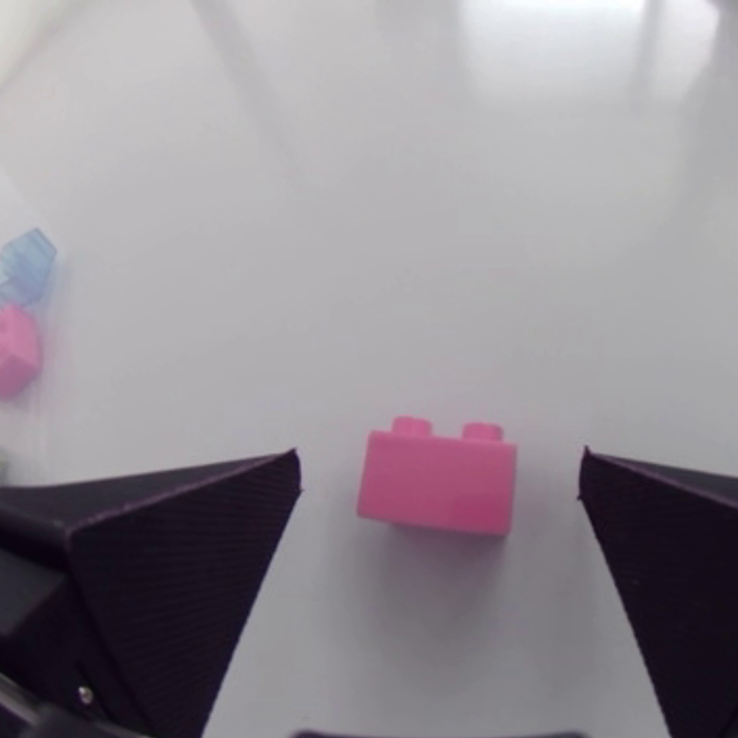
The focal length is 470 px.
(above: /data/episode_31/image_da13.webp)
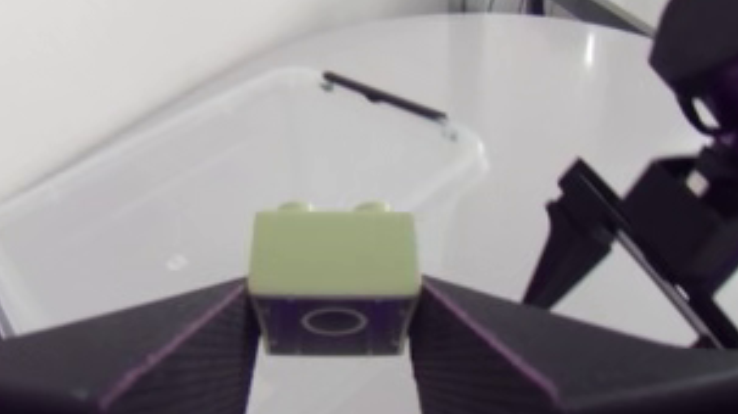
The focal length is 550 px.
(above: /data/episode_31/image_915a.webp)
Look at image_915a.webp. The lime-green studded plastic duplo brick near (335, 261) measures 29 millimetres across.
